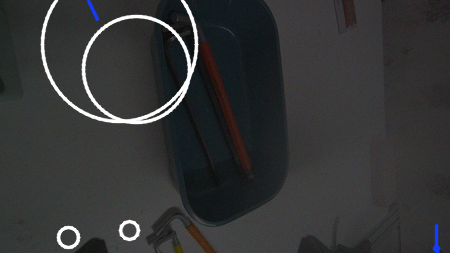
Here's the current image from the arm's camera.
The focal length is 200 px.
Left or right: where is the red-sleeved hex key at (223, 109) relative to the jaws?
right
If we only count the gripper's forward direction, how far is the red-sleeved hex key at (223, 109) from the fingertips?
20.9 cm
